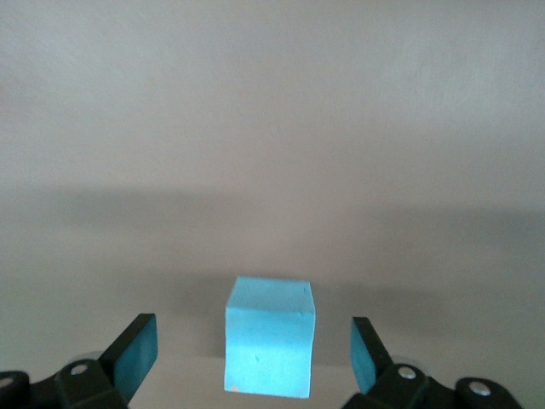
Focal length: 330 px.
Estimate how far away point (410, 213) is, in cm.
24.6
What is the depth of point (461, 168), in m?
0.237
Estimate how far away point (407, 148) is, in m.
0.235
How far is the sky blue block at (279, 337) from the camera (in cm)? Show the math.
Physical span ≈ 5.6 cm
Edges: (225, 333), (313, 340)
Span in the image = √((313 - 225)² + (340 - 333)²) = 88 px
Depth = focal length × physical span / span in the image = 330 × 5.6 / 88 = 21.0 cm
